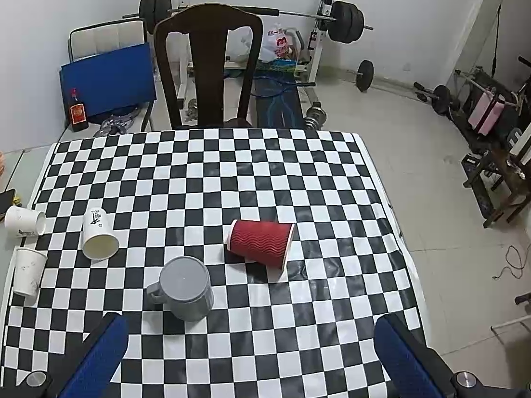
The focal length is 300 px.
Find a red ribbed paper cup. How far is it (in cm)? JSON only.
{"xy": [261, 241], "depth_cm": 52.2}
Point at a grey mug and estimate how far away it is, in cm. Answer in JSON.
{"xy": [184, 289], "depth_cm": 43.3}
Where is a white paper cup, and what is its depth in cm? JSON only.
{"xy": [98, 241], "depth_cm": 51.5}
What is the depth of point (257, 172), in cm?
70.3
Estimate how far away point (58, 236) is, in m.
0.568
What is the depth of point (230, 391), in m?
0.444
